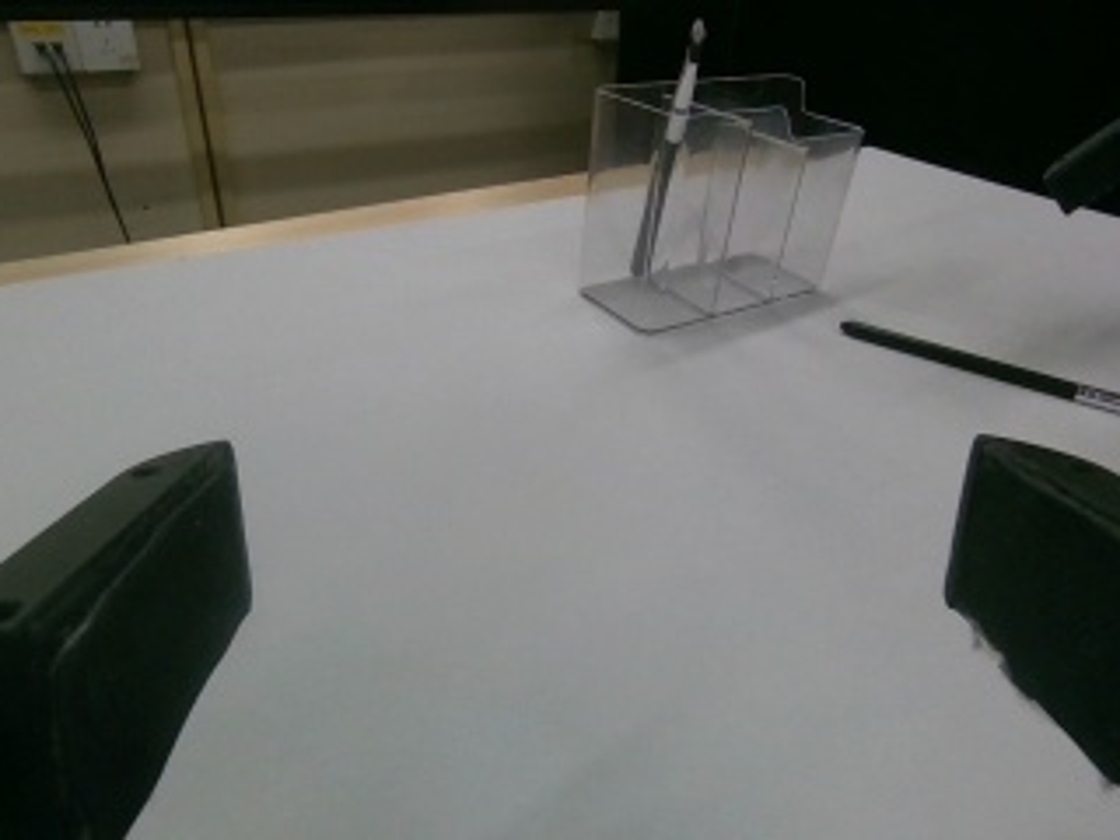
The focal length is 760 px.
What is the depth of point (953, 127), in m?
1.083
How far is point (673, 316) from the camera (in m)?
0.362
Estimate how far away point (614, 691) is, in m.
0.196
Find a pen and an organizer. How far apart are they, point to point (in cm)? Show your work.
Pen: pixel (1034, 379), depth ≈ 33.5 cm
Organizer: pixel (708, 253), depth ≈ 35.2 cm
Gap in the image plane ≈ 15.3 cm
Depth gap = 35.2 - 33.5 = 1.7 cm
Total distance = √(gap in the image plane² + depth gap²) = √(15.3² + 1.7²) = 15.4 cm
